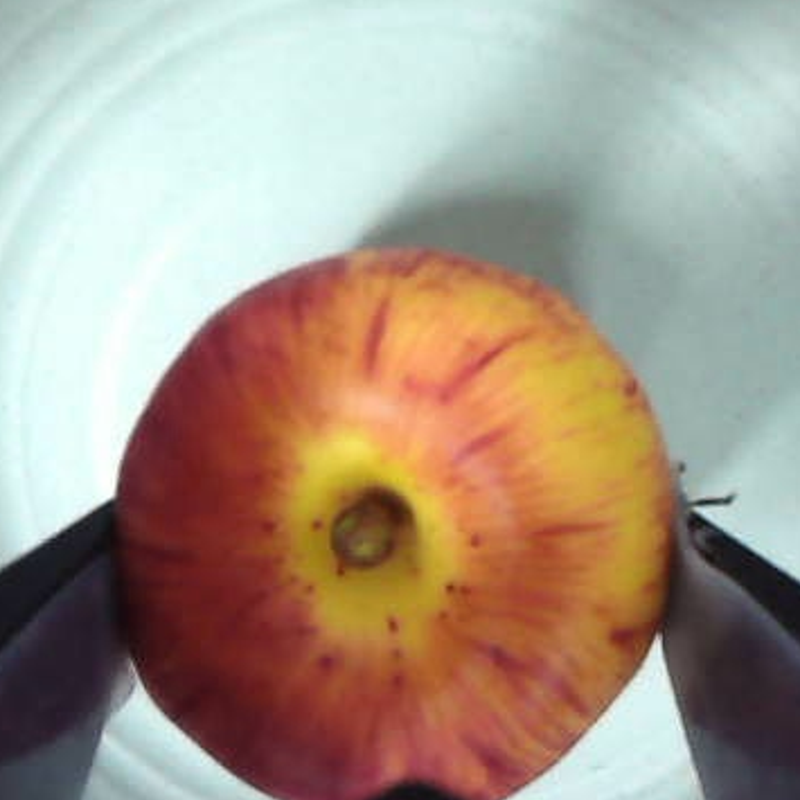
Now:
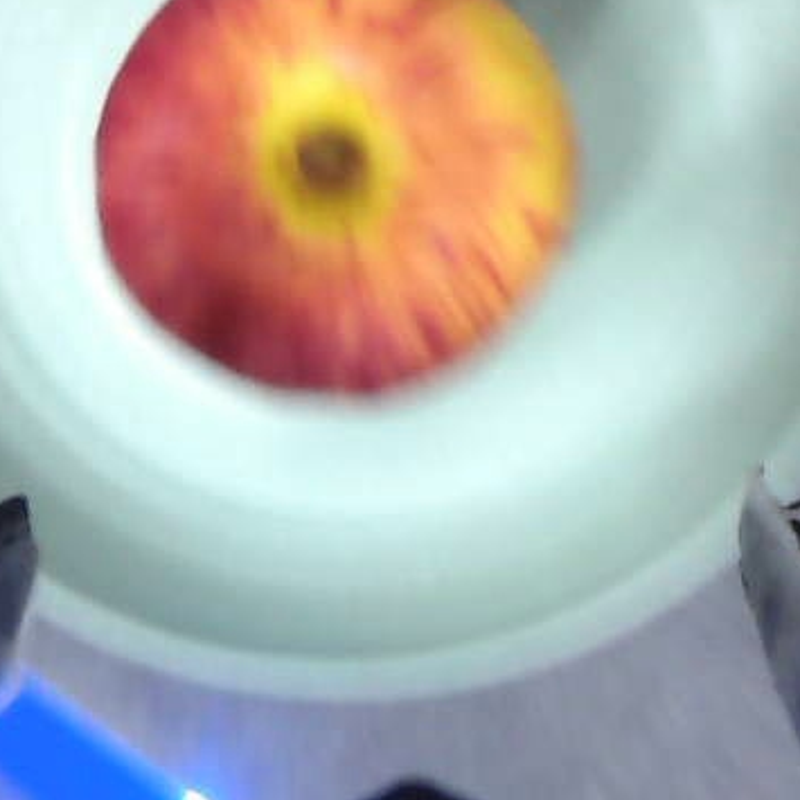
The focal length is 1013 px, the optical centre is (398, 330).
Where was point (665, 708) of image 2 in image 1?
out of view
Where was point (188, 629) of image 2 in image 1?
out of view
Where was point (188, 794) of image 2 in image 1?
out of view
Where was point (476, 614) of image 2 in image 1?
out of view
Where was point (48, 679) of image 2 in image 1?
out of view
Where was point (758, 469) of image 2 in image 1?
out of view
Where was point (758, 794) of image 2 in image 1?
out of view
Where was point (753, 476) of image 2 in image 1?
out of view
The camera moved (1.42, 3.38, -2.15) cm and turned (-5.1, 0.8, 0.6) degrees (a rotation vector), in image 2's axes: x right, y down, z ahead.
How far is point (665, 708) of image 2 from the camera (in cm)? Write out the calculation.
Match in image 1: out of view, so can't triangulate
Depth: about 23.1 cm
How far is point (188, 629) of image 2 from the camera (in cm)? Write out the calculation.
Match in image 1: out of view, so can't triangulate
Depth: about 20.6 cm
